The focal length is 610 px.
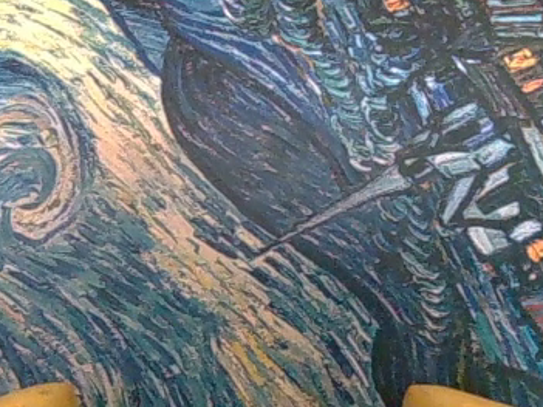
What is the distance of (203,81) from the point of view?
101 mm

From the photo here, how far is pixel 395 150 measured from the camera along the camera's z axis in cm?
9.8

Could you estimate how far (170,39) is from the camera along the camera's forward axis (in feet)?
0.333

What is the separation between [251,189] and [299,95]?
1.7cm

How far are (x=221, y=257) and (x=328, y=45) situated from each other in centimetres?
3.9

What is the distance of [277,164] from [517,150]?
3.8 centimetres

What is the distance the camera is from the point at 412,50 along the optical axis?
0.332 feet

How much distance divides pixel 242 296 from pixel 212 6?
4.9cm

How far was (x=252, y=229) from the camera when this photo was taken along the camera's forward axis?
0.317 ft

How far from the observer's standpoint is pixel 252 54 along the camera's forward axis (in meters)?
0.101

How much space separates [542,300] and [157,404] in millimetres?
63

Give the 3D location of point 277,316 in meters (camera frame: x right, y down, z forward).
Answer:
(0.001, 0.017, 0.095)

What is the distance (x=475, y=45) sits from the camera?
10.1 cm

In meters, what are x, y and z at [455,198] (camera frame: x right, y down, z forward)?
(0.028, -0.001, 0.097)

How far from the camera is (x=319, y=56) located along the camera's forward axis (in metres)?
0.101

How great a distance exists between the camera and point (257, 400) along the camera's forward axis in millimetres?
97

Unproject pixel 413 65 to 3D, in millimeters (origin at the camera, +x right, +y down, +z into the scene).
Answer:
(23, -22, 101)

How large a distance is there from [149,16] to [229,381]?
62 millimetres
